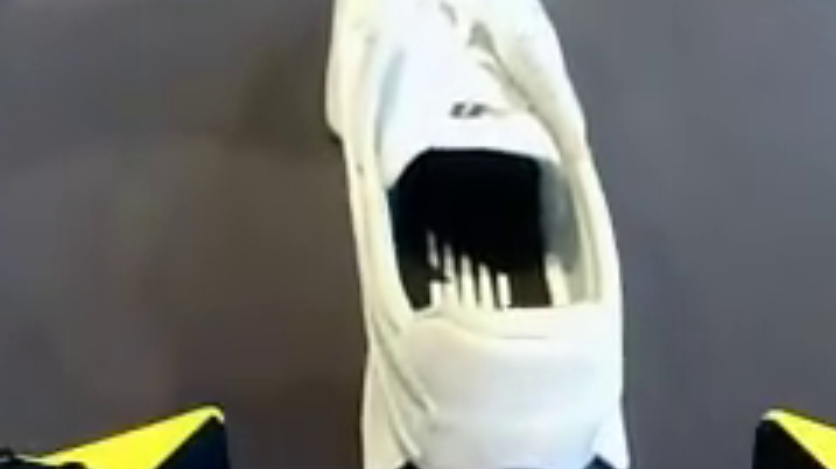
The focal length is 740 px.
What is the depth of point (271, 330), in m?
0.280
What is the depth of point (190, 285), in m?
0.292
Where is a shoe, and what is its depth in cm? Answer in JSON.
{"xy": [452, 110], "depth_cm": 22.7}
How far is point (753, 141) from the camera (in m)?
0.345
